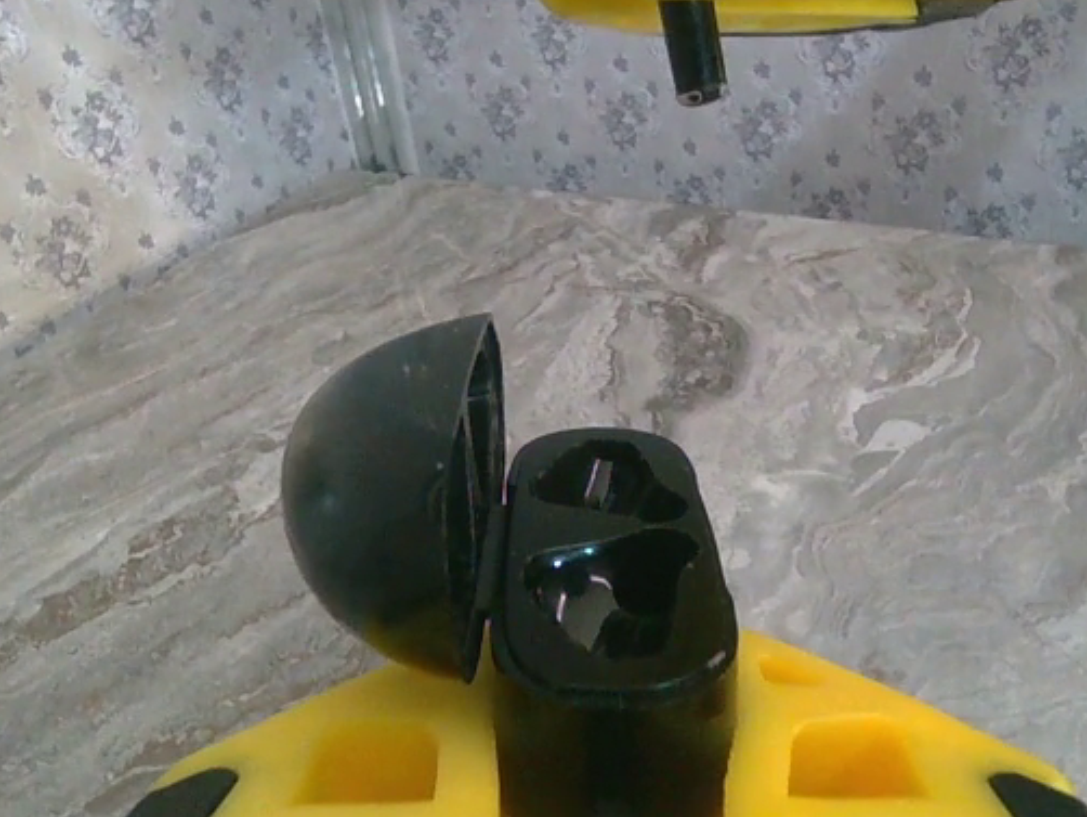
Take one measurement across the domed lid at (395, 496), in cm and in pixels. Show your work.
Physical span ≈ 2.0 cm
Edge pixels: (282, 496), (499, 496)
Span in pixels = 499 - 282 = 217 px
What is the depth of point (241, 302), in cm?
54.7
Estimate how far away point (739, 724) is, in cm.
6.9
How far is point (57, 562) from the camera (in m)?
0.36
